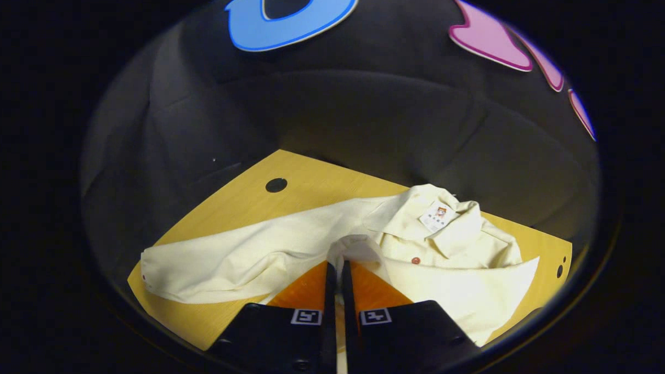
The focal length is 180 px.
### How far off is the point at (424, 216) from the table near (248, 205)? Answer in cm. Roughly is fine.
36

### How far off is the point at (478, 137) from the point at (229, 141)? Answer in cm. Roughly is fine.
60

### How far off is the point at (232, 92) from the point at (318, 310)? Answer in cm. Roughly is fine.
48

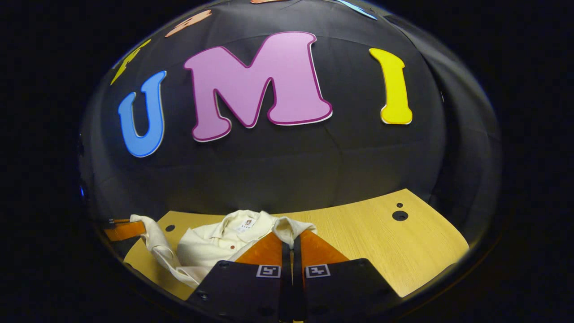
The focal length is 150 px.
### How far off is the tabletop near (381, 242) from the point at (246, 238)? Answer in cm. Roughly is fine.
36

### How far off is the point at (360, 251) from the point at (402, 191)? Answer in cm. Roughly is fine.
35

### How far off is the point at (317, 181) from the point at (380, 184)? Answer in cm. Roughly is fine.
24

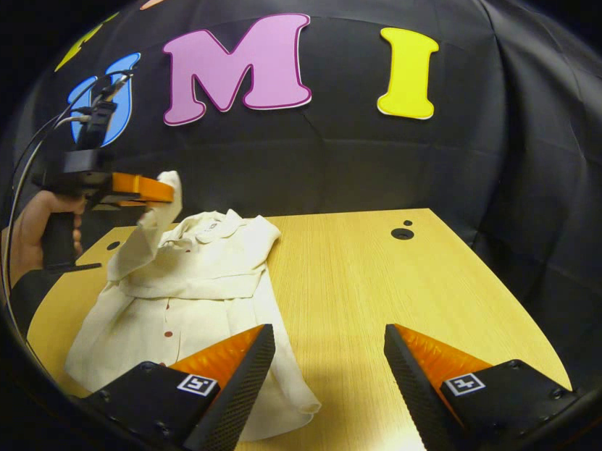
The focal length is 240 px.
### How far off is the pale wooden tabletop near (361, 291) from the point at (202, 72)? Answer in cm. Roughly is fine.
61

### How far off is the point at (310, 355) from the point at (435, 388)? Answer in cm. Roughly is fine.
22

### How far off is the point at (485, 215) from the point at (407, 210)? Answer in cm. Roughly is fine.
29

